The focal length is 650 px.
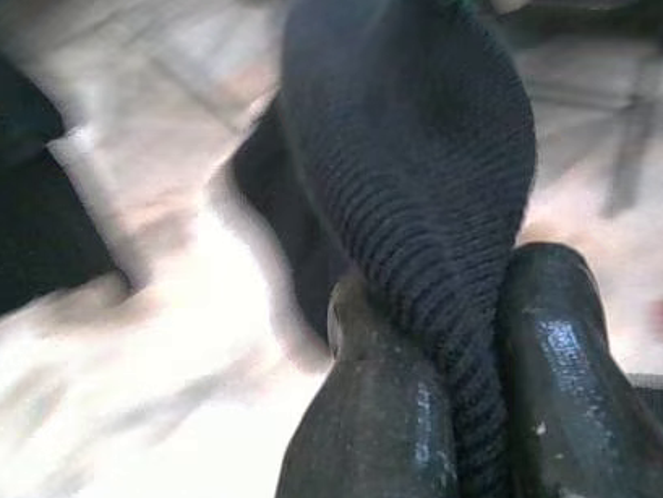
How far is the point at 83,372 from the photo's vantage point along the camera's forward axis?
1.090 metres

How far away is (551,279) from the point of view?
7.2 cm

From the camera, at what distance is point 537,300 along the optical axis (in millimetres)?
69

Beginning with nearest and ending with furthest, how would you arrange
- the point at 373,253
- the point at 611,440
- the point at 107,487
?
the point at 611,440 → the point at 373,253 → the point at 107,487

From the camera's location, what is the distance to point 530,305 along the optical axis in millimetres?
69

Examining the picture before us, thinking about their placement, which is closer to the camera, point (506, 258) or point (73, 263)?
point (506, 258)

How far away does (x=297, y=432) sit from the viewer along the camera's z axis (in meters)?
0.069

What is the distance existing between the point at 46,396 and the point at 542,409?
1.141 meters

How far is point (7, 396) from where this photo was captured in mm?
1094

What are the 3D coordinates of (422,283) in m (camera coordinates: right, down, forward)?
(0.010, 0.004, 0.070)

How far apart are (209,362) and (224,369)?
0.028 metres

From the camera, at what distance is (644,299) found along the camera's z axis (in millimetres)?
968

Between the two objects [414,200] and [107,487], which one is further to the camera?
[107,487]

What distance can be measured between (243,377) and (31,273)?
13.49 inches

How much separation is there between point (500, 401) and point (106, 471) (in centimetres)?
102.0

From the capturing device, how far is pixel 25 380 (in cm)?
110.4

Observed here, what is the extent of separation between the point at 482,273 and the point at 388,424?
23mm

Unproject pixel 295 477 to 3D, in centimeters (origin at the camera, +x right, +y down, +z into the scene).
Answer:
(-0.3, 2.1, 6.1)

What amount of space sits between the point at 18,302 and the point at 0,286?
47 millimetres

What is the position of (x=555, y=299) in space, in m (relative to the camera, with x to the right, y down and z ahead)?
(0.025, 0.006, 0.070)

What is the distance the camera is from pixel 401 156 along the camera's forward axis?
8.5 centimetres

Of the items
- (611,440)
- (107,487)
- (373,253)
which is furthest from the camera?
(107,487)
